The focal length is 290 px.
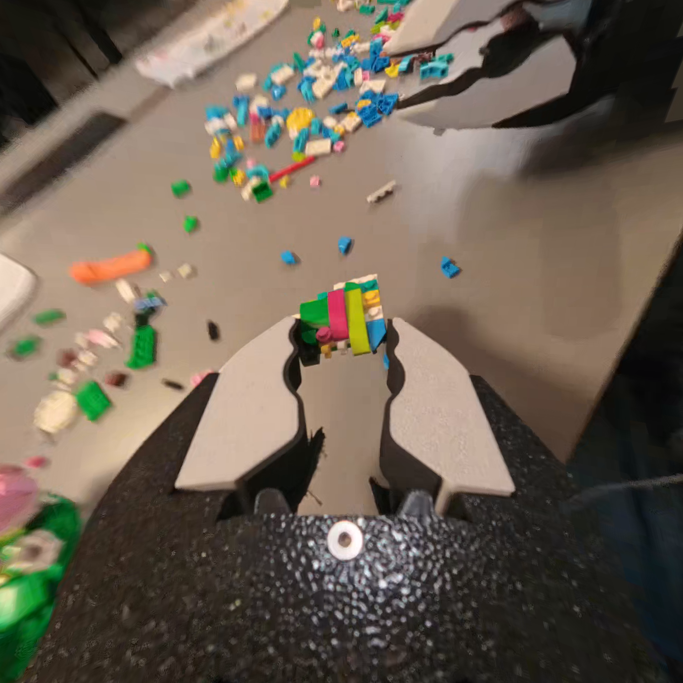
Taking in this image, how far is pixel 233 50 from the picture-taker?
0.405m

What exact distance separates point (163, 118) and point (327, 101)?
227 millimetres

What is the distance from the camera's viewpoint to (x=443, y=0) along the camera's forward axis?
0.405ft

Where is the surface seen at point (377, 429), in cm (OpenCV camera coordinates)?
(2.1, 5.1, 16.6)

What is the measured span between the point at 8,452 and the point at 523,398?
0.351 metres

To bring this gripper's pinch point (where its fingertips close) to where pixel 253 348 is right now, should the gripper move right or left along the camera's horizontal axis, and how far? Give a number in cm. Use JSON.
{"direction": "left", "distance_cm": 3.2}

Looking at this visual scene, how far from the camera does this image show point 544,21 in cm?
15.0

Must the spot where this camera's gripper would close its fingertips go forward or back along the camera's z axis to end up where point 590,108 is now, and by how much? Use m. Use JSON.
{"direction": "forward", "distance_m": 0.084}

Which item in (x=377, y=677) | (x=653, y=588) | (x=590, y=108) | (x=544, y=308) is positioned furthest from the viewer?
(x=590, y=108)

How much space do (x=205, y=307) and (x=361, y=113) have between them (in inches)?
9.40

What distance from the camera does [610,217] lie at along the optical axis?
0.188m

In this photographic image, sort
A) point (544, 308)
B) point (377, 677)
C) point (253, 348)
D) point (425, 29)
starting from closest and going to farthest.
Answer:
point (377, 677)
point (253, 348)
point (425, 29)
point (544, 308)

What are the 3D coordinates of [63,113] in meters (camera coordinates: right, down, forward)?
(-0.434, -0.356, 0.447)

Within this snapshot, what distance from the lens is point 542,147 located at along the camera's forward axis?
0.222 metres

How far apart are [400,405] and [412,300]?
126 millimetres

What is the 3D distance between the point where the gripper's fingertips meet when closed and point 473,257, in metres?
0.116

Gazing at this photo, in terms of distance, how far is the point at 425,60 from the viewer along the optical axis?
290mm

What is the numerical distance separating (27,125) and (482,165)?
7.206 ft

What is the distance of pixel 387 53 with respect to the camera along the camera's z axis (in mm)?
140

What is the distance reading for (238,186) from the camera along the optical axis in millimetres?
282

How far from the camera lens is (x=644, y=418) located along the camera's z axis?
22.8 centimetres

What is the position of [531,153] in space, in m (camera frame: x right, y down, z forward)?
(0.148, -0.146, 0.223)

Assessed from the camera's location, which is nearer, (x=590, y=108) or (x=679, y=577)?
(x=679, y=577)

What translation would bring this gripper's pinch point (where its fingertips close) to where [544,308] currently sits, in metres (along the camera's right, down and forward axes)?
(0.123, -0.010, 0.030)

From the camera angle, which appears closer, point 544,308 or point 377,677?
point 377,677

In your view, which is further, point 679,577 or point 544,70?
point 679,577

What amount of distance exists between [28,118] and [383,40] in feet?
6.293
